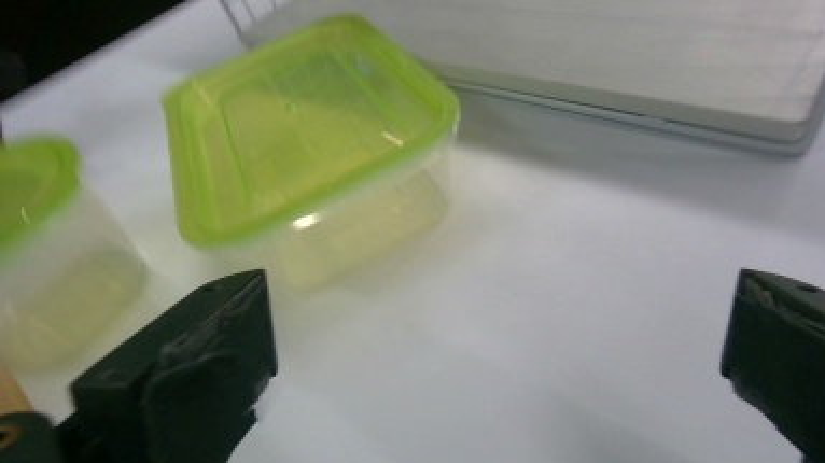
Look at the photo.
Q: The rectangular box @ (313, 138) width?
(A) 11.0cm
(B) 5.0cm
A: A
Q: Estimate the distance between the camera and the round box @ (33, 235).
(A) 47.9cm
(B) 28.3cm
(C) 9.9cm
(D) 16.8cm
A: D
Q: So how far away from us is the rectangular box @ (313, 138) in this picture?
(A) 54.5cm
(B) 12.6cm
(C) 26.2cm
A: C
